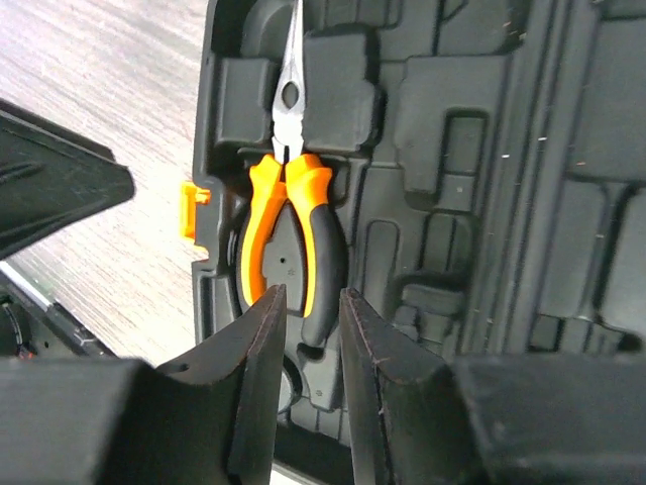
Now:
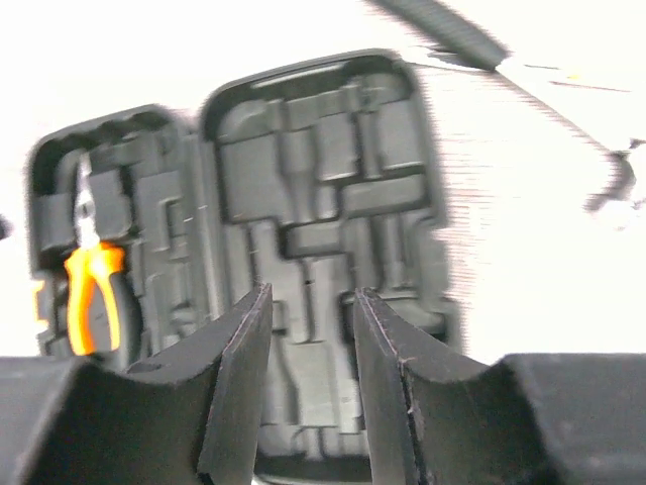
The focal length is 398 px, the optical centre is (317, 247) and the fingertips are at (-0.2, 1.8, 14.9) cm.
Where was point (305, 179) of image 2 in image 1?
out of view
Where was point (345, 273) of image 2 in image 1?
out of view
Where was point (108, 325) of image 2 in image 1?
[302, 279]
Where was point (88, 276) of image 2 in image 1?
[279, 199]
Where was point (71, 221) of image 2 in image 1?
[267, 108]
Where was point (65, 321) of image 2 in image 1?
[234, 254]
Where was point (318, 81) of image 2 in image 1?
out of view
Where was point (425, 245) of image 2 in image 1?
out of view
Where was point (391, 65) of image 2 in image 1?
out of view
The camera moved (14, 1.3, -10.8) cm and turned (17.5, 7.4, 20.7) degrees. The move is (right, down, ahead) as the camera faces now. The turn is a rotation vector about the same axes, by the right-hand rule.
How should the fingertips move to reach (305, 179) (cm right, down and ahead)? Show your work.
Match in image 1: out of view, so can't triangulate
Depth ≈ 24.9 cm
Right of the camera = (x − centre x) × depth ÷ focal length = (305 − 317) × 24.9 ÷ 398 = -0.8 cm
Down from the camera = (y − centre y) × depth ÷ focal length = (179 − 247) × 24.9 ÷ 398 = -4.3 cm
From the fingertips = (right, down, depth) − fingertips = (-0.8, -4.3, 24.9) − (-0.2, 1.8, 14.9) = (-0.6, -6.1, 10.0) cm
Between the fingers? no
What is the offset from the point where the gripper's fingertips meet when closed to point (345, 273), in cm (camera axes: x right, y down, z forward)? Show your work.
Match in image 1: out of view, so can't triangulate
Depth ≈ 23.8 cm
Right of the camera = (x − centre x) × depth ÷ focal length = (345 − 317) × 23.8 ÷ 398 = 1.7 cm
Down from the camera = (y − centre y) × depth ÷ focal length = (273 − 247) × 23.8 ÷ 398 = 1.6 cm
From the fingertips = (right, down, depth) − fingertips = (1.7, 1.6, 23.8) − (-0.2, 1.8, 14.9) = (1.9, -0.2, 8.9) cm
Between the fingers? no
